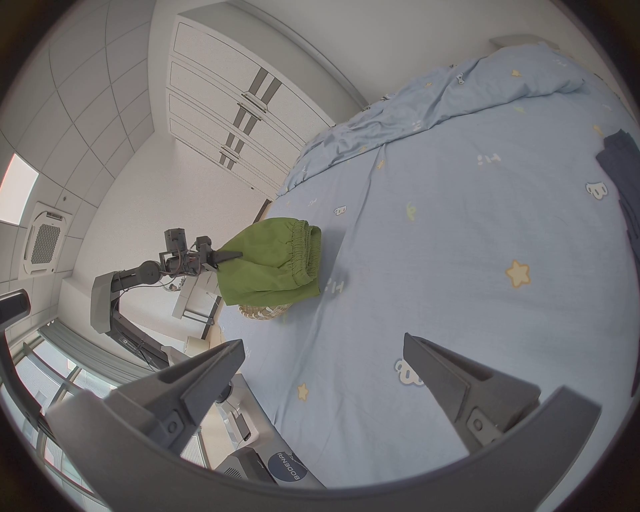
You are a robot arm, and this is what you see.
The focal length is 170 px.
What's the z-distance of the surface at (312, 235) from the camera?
43.8 centimetres
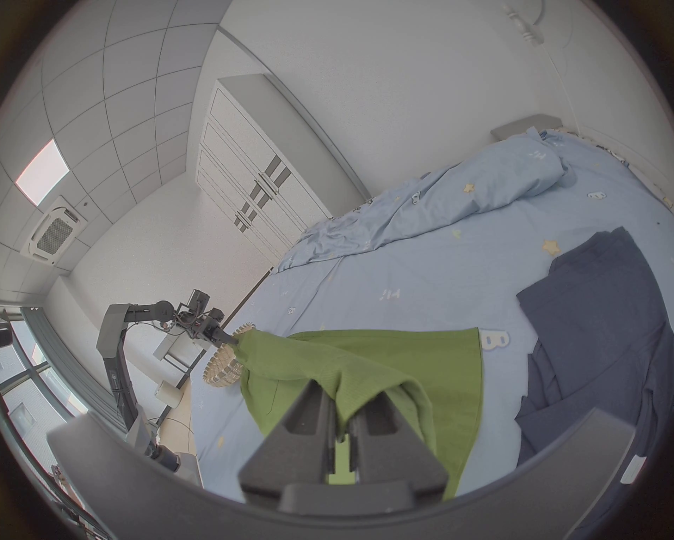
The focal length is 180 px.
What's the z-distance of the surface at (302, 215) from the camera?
157.2 centimetres
